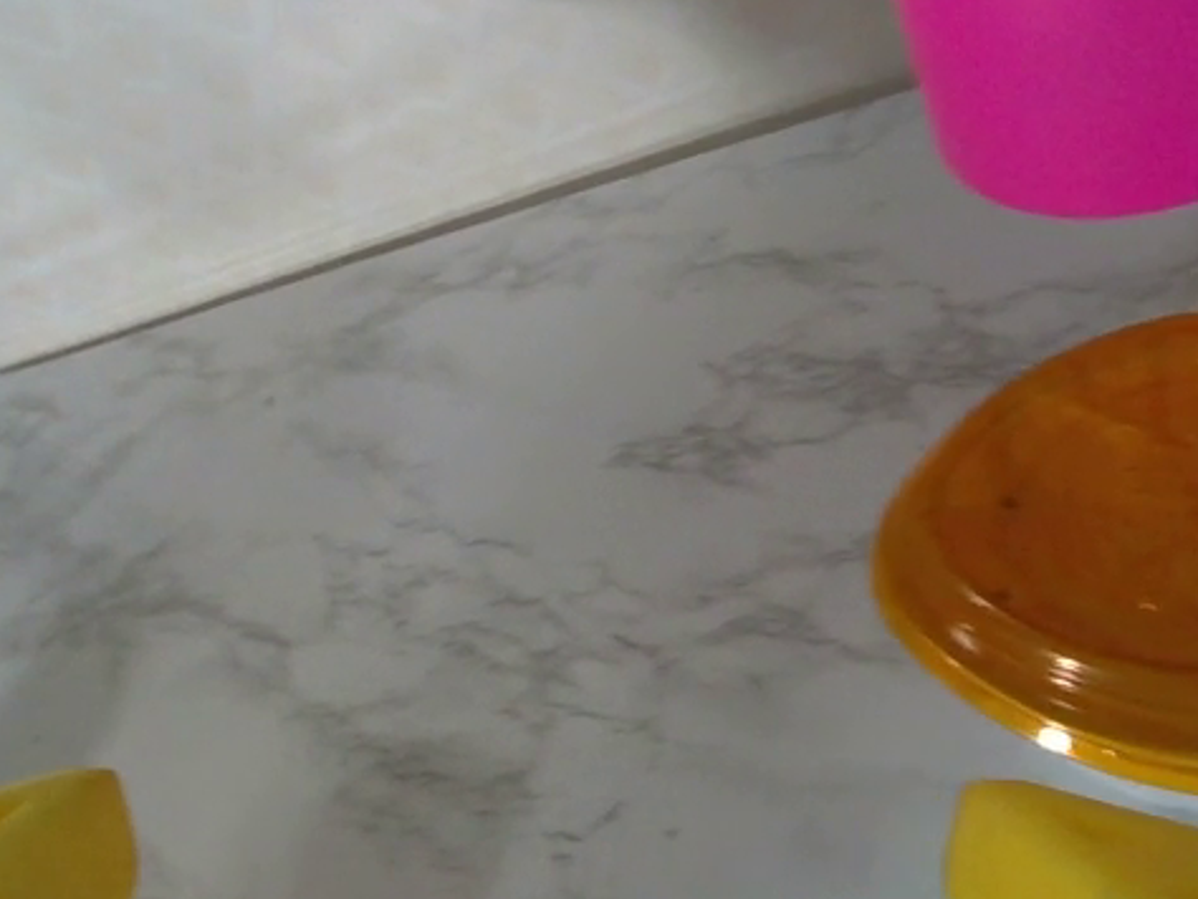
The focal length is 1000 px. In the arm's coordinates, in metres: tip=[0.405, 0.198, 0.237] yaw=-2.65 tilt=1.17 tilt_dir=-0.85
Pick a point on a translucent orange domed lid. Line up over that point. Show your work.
Translucent orange domed lid: at (1118, 564)
Spot straight below the gripper: below the picture
Gap right in the picture ≈ 0.064 m
Gap up in the picture ≈ 0.072 m
Picture right, in the arm's axes = (cos(yaw), sin(yaw)) = (cos(-2.65), sin(-2.65)) = (-0.882, -0.472)
Picture up, in the arm's axes = (-sin(yaw), cos(yaw)) = (0.472, -0.882)
Move = gap right × picture right + gap up × picture up = 0.064 × (-0.882, -0.472) + 0.072 × (0.472, -0.882) = (-0.022, -0.094) m
Target = tip + move = (0.405, 0.198) + (-0.022, -0.094) = (0.383, 0.104) m
Distance to move = √((-0.022)² + (-0.094)²) = 0.097 m
Already lined up (within 0.02 m)? 0.097 ≥ 0.02, so no
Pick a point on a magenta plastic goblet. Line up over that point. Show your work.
Magenta plastic goblet: at (1118, 8)
Spot straight below the gripper: below the picture
Gap right in the picture ≈ 0.089 m
Gap up in the picture ≈ 0.125 m
Picture right, in the arm's axes = (cos(yaw), sin(yaw)) = (cos(-2.65), sin(-2.65)) = (-0.882, -0.472)
Picture up, in the arm's axes = (-sin(yaw), cos(yaw)) = (0.472, -0.882)
Move = gap right × picture right + gap up × picture up = 0.089 × (-0.882, -0.472) + 0.125 × (0.472, -0.882) = (-0.019, -0.152) m
Target = tip + move = (0.405, 0.198) + (-0.019, -0.152) = (0.386, 0.046) m
Distance to move = √((-0.019)² + (-0.152)²) = 0.153 m
Already lined up (within 0.02 m)? 0.153 ≥ 0.02, so no
